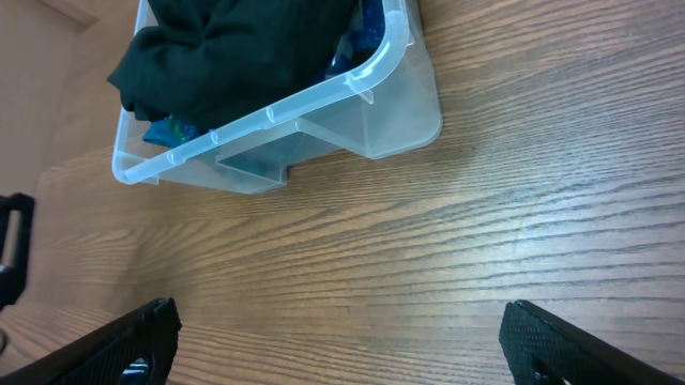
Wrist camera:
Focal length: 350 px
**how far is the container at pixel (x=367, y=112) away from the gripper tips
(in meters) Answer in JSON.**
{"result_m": 0.172}

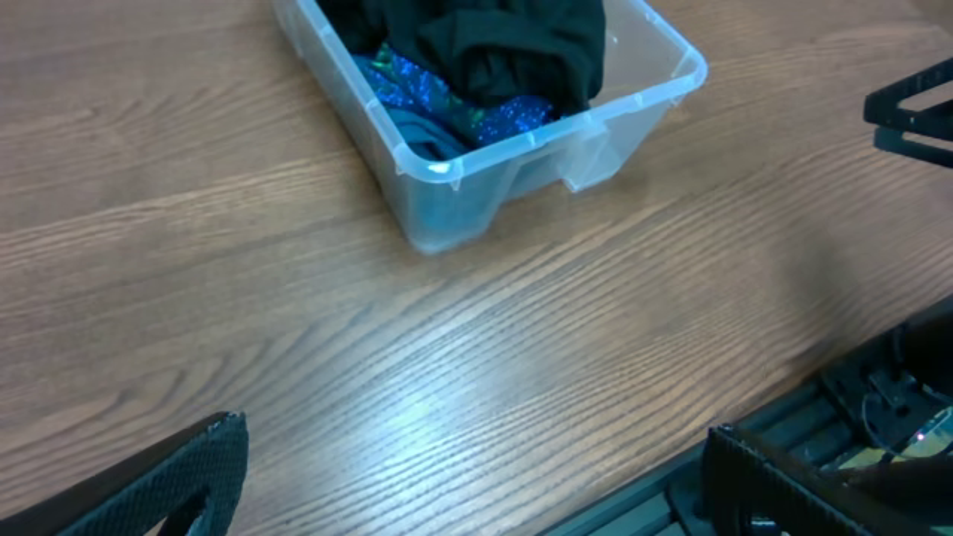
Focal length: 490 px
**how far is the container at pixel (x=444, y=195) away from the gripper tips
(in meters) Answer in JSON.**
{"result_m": 0.261}

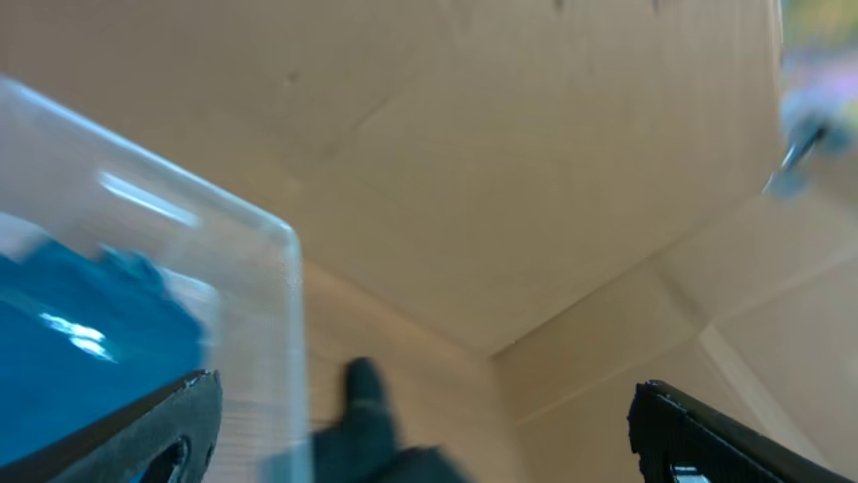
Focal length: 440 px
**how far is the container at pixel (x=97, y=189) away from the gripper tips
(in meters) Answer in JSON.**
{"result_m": 0.409}

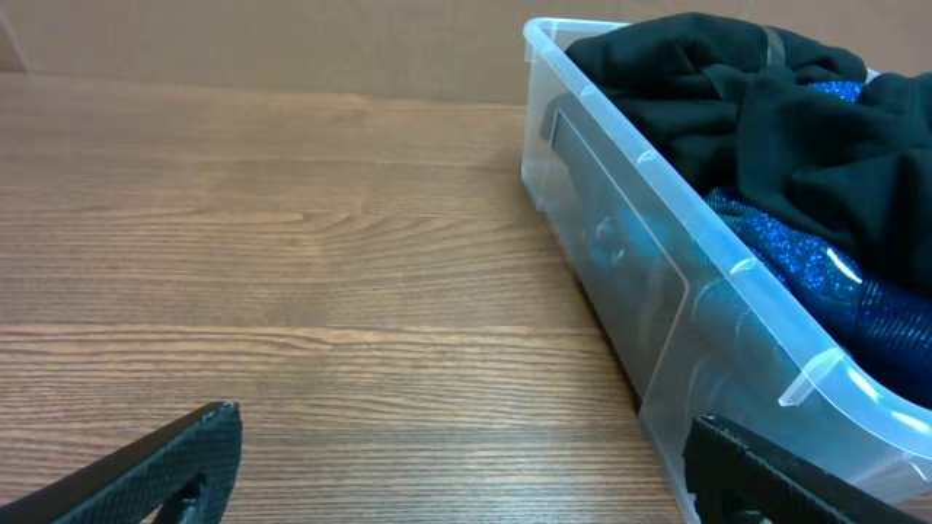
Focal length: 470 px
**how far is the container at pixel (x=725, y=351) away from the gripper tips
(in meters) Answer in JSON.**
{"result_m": 0.141}

